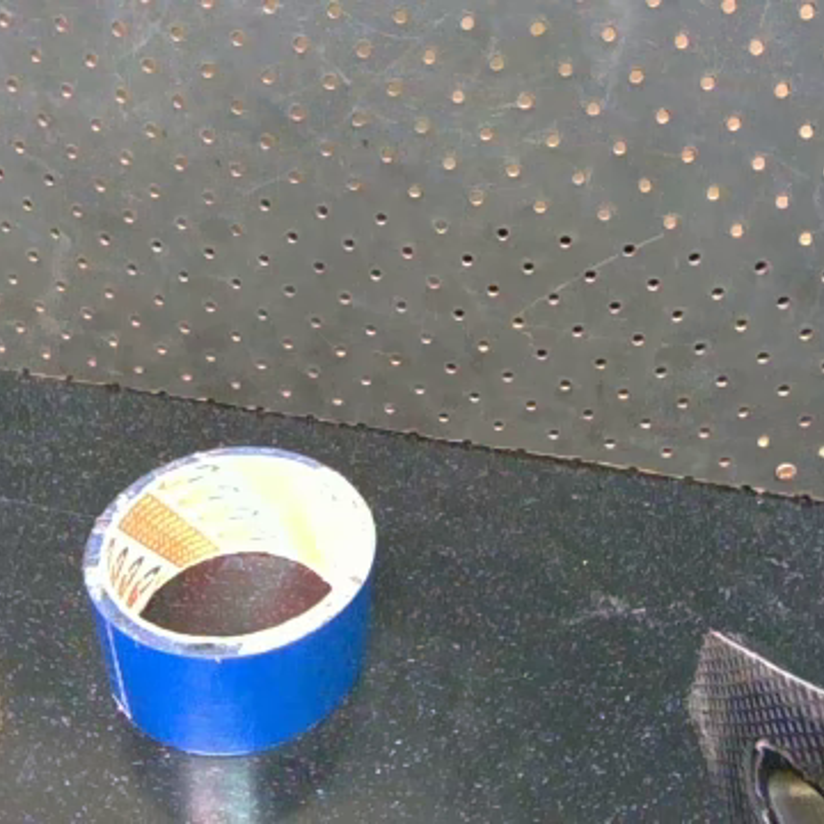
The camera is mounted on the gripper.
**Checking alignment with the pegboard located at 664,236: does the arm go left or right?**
Right

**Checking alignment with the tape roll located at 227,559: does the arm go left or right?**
Left

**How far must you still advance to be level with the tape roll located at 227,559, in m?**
Around 0.154 m

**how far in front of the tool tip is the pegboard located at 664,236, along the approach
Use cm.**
Around 22.2 cm

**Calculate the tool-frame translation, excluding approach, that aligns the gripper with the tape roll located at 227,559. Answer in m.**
0.050 m to the left, 0.110 m down

